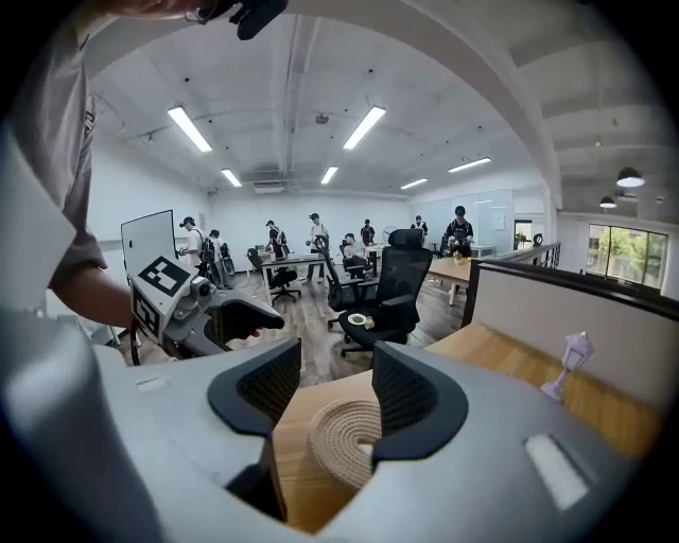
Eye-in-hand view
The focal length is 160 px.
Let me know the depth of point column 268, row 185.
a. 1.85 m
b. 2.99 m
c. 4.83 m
c
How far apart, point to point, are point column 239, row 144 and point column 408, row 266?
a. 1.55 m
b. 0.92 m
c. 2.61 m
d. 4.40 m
d
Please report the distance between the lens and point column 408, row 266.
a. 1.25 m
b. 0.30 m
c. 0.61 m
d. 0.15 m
a
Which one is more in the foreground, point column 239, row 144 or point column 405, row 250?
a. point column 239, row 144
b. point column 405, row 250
b
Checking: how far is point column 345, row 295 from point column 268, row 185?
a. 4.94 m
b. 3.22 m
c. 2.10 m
a
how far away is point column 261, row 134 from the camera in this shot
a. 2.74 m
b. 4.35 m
a
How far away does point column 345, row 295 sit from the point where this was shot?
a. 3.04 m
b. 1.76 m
b
